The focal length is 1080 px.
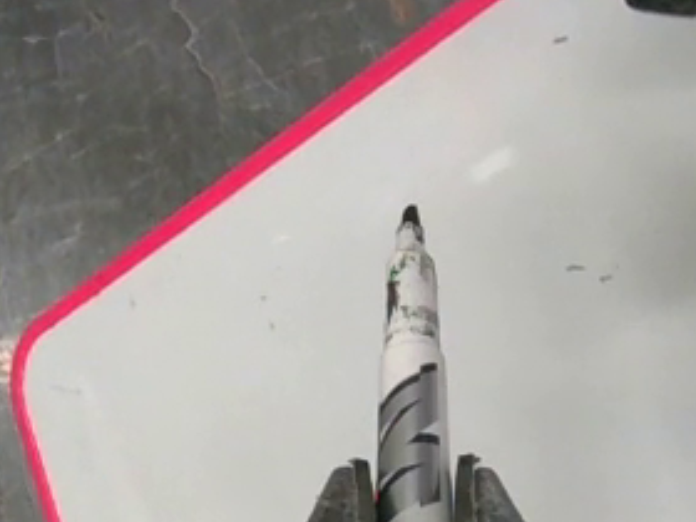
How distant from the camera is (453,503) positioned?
0.123 m

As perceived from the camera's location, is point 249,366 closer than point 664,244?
No

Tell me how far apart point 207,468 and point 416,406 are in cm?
19.1

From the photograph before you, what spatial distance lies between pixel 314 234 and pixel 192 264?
0.047m

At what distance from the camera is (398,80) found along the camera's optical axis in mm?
279

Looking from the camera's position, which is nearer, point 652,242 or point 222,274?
point 652,242

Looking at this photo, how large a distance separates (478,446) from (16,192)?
0.238 m

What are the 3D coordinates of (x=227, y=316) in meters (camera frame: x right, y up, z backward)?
(-0.034, -0.017, -0.318)

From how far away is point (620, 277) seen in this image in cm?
24.3

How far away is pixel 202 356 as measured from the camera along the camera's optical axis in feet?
1.064

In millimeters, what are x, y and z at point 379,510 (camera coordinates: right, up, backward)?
(4, -29, -121)

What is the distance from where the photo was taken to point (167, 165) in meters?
0.432

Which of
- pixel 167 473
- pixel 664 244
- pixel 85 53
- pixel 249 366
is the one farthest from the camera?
pixel 85 53

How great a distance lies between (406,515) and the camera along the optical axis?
0.389 feet

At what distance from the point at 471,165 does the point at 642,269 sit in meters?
0.052

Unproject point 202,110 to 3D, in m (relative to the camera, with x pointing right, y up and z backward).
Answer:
(-0.056, 0.058, -0.439)

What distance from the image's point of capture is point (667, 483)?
23.7 cm

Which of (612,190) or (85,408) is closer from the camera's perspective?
(612,190)

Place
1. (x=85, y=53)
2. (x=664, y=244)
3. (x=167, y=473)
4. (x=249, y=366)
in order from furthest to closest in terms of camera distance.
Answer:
(x=85, y=53)
(x=167, y=473)
(x=249, y=366)
(x=664, y=244)

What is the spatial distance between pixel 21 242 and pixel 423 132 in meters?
0.207

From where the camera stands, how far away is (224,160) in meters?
0.433

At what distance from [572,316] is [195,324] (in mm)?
124

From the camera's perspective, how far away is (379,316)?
0.935 feet
